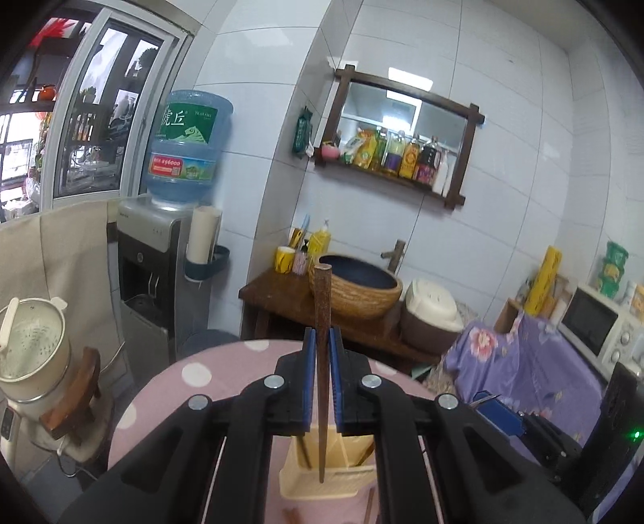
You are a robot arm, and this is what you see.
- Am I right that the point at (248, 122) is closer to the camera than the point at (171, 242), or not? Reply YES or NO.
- NO
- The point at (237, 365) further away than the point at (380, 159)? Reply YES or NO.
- NO
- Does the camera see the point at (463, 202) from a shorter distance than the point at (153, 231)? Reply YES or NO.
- NO
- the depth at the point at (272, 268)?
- It's about 117 cm away.
